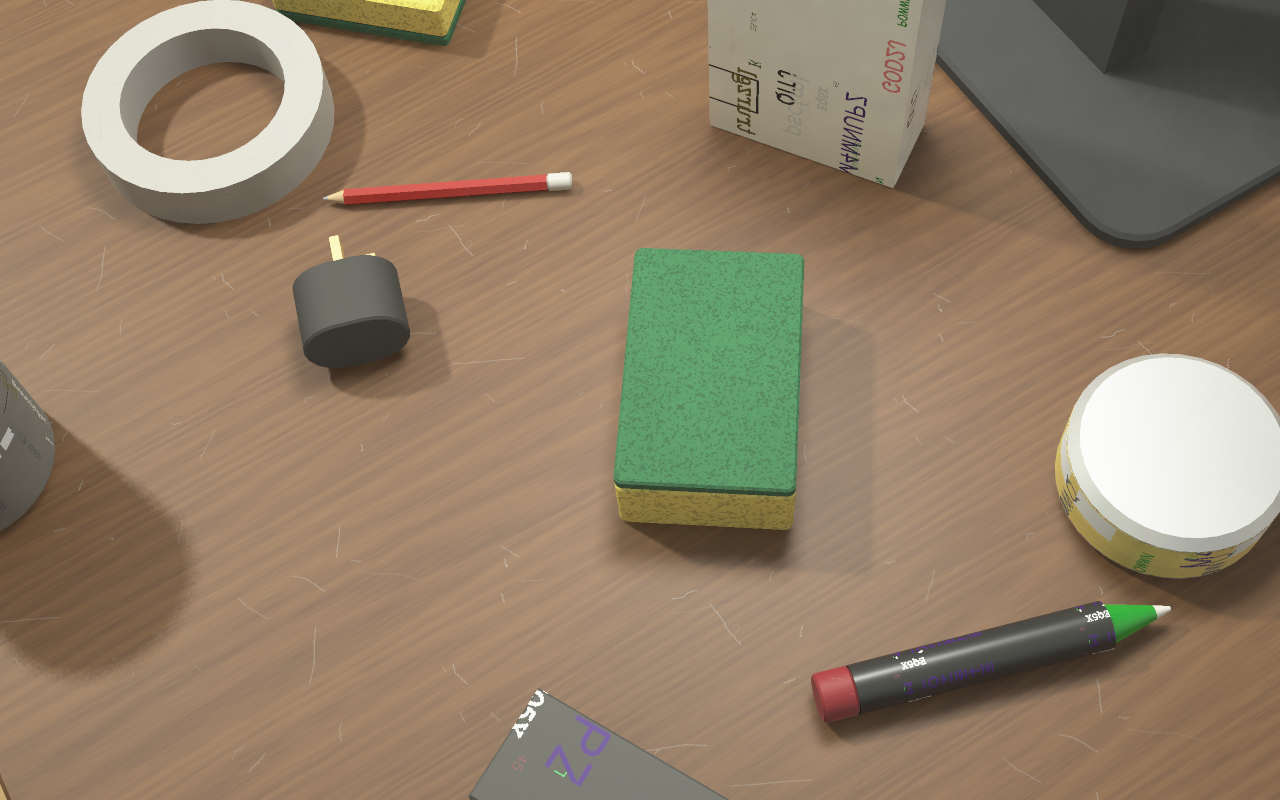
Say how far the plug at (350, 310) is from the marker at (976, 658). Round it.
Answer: Approximately 29 cm
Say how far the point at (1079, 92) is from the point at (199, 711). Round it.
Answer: Approximately 46 cm
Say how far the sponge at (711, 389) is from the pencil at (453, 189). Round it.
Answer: Approximately 17 cm
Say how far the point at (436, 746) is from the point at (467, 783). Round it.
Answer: Approximately 2 cm
